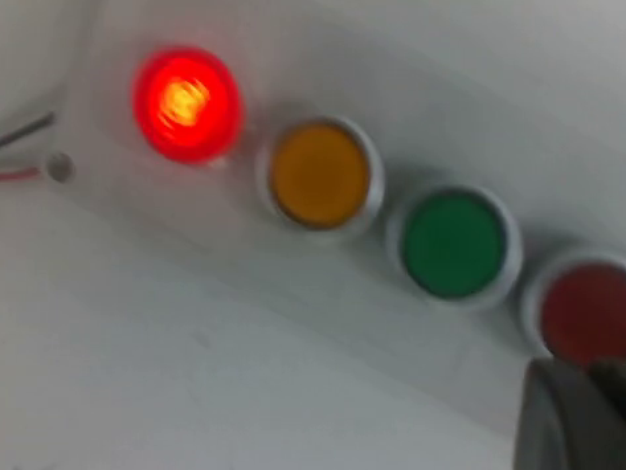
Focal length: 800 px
Quick sanity check: the surface at x=540, y=257 more than 40 cm out from the camera?
no
What depth does the camera see the darker red button at (centimetres)? Round it.
~19 cm
depth from camera for the surface at x=516, y=188
[centimetres] Round it.
~20 cm
